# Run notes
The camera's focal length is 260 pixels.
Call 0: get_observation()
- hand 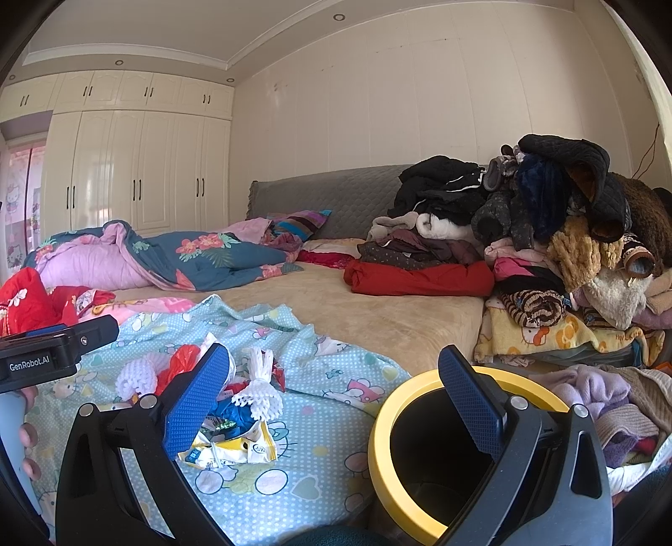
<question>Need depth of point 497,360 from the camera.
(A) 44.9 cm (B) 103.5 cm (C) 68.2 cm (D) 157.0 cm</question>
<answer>C</answer>
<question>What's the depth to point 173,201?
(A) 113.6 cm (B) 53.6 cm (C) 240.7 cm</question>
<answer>C</answer>
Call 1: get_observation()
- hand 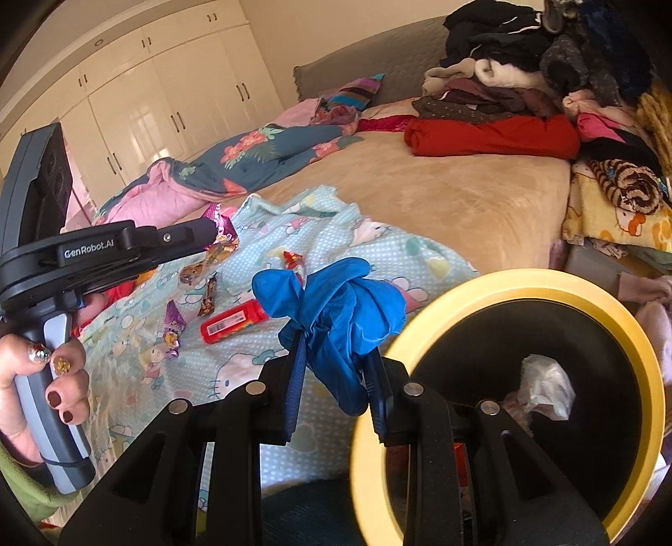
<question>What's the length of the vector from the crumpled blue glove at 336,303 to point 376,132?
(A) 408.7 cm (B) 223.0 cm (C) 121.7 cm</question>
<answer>C</answer>
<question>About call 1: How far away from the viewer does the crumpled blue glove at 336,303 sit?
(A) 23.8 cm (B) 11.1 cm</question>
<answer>B</answer>
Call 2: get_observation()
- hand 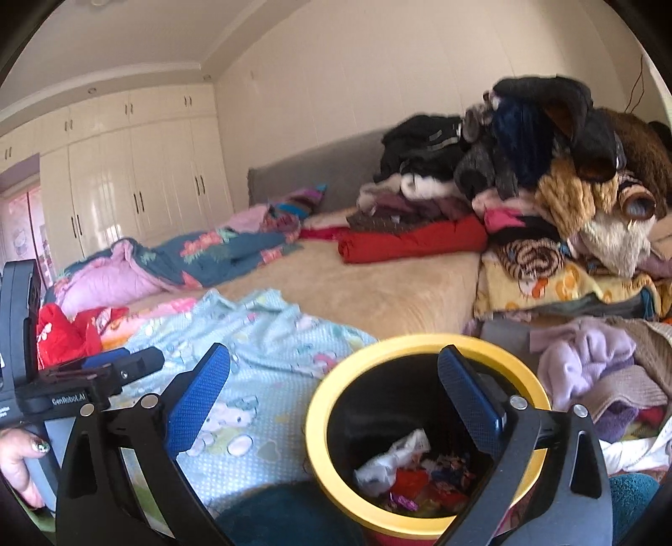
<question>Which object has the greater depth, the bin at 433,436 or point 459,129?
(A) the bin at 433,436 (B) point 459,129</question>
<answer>B</answer>
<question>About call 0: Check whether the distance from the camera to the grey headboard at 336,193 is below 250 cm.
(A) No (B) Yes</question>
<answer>B</answer>
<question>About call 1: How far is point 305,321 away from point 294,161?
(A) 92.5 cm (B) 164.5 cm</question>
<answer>A</answer>
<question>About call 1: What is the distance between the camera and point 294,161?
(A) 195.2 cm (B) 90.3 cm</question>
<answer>B</answer>
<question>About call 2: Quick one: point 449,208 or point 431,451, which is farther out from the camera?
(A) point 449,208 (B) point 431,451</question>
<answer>A</answer>
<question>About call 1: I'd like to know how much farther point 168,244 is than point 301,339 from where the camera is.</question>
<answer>2.3 cm</answer>
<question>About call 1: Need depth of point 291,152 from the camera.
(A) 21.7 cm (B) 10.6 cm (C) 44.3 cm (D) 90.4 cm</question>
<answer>D</answer>
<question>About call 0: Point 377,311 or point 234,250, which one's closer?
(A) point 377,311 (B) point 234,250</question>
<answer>A</answer>
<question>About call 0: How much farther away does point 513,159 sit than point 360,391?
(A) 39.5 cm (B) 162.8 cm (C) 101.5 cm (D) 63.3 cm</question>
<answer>A</answer>
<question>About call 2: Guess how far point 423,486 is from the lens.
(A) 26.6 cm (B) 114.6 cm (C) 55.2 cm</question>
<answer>A</answer>
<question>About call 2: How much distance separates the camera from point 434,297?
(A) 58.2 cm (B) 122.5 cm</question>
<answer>A</answer>
